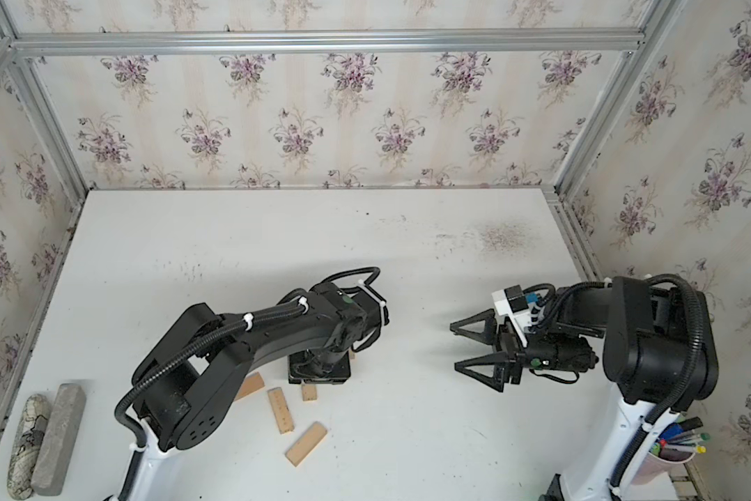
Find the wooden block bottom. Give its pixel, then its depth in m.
(299, 449), 0.839 m
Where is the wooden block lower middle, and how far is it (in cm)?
(283, 419), 86.5 cm
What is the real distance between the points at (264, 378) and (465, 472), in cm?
37.1
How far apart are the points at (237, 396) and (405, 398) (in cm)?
46.6
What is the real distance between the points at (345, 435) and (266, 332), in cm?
38.5
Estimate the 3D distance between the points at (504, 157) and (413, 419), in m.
0.68
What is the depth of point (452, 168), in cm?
124.7
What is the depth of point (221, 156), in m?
1.20
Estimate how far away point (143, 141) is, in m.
1.17
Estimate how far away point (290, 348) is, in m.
0.60
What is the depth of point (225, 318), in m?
0.55
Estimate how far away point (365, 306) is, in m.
0.77
